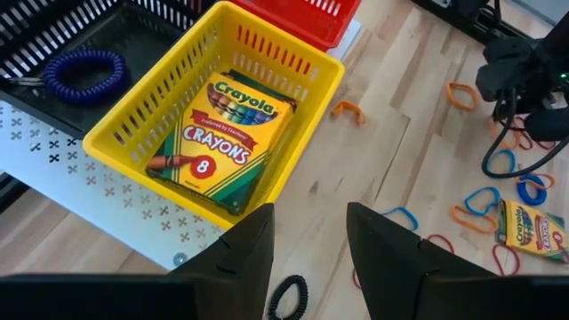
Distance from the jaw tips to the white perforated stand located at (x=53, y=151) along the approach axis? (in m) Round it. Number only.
0.10
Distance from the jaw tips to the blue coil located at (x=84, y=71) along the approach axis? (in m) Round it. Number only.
0.15
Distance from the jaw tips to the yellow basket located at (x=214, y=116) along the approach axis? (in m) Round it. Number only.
0.12
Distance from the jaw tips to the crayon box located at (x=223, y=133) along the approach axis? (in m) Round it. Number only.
0.11
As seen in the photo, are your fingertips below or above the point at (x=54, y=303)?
above
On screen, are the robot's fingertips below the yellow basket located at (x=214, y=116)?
yes
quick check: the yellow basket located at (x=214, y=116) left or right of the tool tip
left
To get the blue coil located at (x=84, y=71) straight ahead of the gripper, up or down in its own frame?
up
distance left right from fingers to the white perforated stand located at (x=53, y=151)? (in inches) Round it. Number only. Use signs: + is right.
-7
